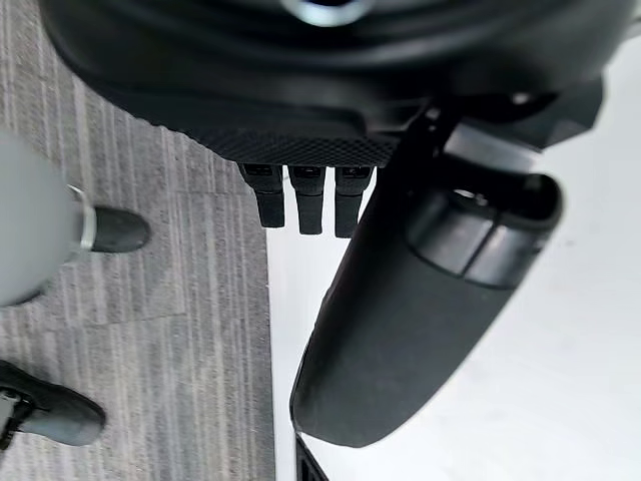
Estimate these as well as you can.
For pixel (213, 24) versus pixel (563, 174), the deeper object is pixel (563, 174).
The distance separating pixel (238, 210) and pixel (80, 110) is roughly 28 centimeters.
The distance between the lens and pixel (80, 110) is 46 centimeters.
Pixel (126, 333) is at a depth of 51 centimeters.
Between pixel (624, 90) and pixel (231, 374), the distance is 64 centimeters.
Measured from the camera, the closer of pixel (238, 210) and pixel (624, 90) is pixel (624, 90).
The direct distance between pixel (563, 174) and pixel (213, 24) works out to 16 centimeters.
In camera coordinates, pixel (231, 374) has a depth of 59 centimeters.
